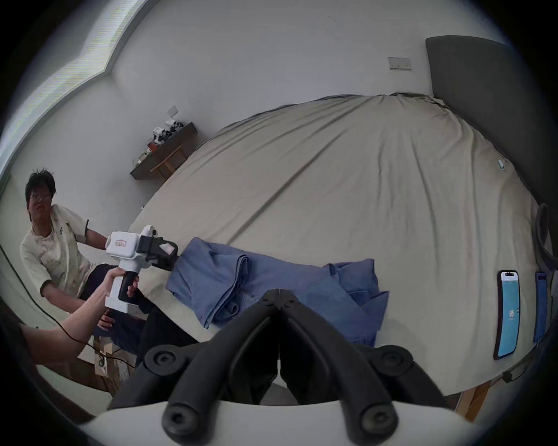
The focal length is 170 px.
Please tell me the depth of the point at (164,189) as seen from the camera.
about 36.5 inches
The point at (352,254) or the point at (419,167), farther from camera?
the point at (419,167)
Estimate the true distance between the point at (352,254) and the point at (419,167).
about 12.4 inches
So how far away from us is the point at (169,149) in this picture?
about 50.9 inches
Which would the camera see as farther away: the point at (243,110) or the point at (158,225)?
the point at (243,110)
